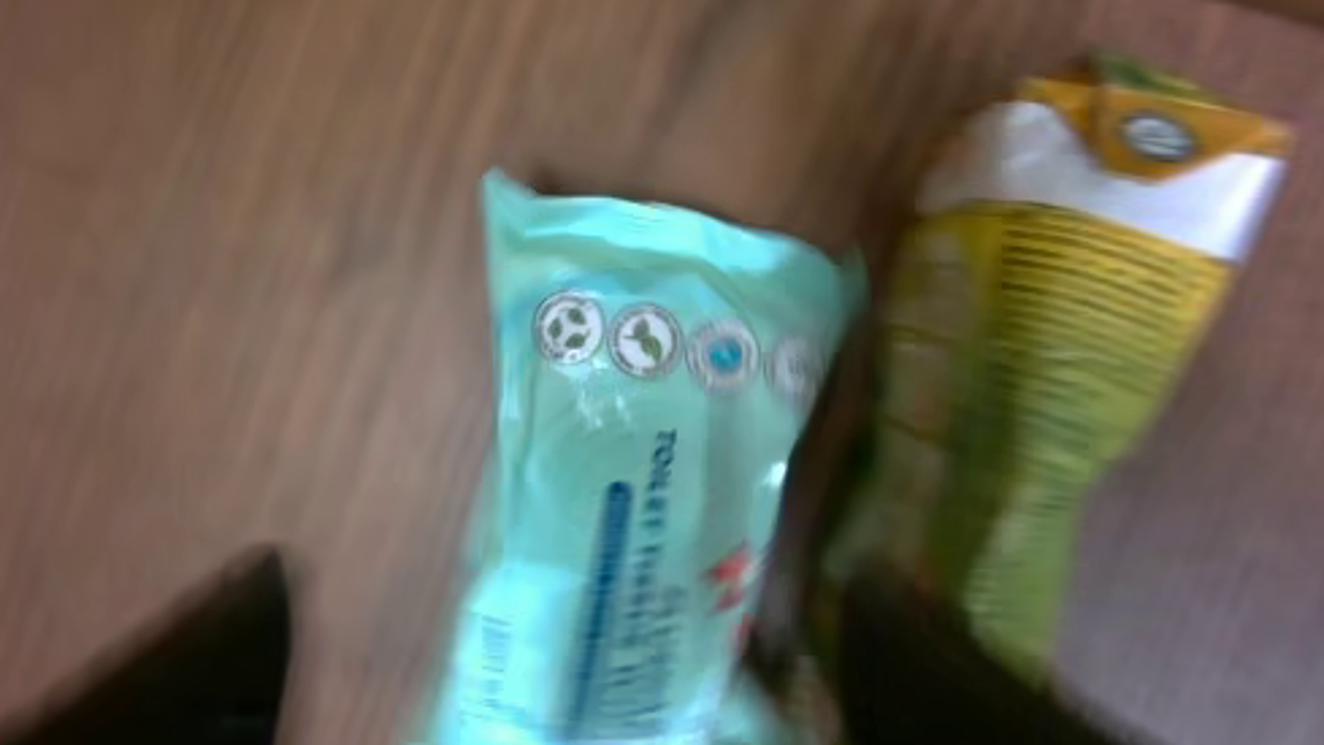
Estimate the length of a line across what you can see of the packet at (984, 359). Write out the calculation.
Physical size ≈ 4.8 cm
Edges: (885, 315), (1141, 431)
Size in the image = √((1141 - 885)² + (431 - 315)²) = 281 px
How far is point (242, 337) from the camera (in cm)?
21.5
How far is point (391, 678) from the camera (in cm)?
20.6
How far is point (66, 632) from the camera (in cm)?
21.9
